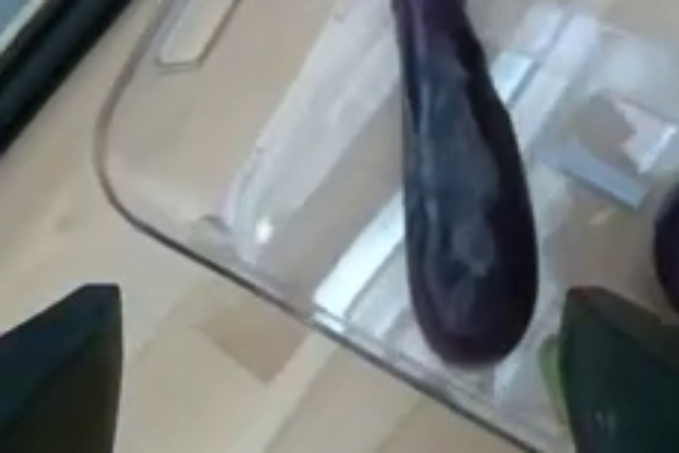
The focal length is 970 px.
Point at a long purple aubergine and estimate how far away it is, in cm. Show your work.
Position in the image: (460, 177)
Edges: (403, 156), (515, 143)
Size in pixels = sqrt((515 - 403)^2 + (156 - 143)^2) = 113 px
Actual size: about 3.8 cm
Distance = focal length * actual size / size in pixels = 970 * 3.8 / 113 = 32.6 cm
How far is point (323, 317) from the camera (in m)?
0.36
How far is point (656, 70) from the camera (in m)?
0.36
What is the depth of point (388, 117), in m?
0.37
